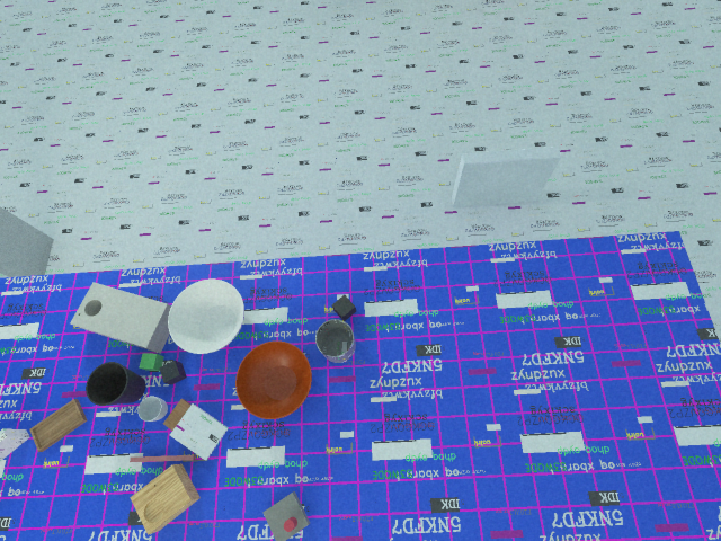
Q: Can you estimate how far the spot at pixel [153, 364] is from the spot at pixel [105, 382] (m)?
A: 0.09
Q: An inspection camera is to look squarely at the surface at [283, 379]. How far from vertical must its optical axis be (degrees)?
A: 0
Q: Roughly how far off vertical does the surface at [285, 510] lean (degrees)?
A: 90
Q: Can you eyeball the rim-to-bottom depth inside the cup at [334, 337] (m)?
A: 0.06
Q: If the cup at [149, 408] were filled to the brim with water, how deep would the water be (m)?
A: 0.03
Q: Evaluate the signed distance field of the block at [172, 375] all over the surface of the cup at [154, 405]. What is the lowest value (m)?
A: 0.03
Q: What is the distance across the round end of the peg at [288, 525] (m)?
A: 0.02
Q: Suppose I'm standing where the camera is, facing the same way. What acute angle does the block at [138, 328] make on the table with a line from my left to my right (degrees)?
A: 17
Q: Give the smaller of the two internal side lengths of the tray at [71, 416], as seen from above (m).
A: 0.04
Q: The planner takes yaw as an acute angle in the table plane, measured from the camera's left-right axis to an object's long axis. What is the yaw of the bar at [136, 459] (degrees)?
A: 2
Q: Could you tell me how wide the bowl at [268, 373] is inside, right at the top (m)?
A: 0.14
